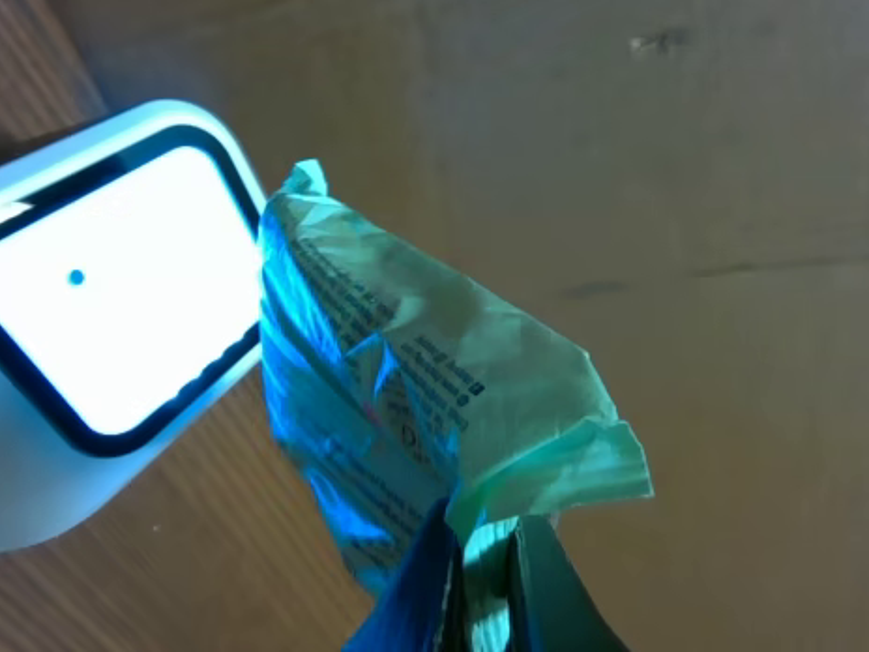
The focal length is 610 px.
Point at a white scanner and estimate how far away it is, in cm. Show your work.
Pixel: (75, 265)
Edge pixels: (77, 133), (77, 523)
Size in the image = 523 - 133 = 390 px
Real size ≈ 10.3 cm
Distance from the camera = focal length · real size / size in the image = 610 · 10.3 / 390 = 16.1 cm
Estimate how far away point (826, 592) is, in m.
0.34
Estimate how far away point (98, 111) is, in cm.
24.7
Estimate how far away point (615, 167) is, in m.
0.24
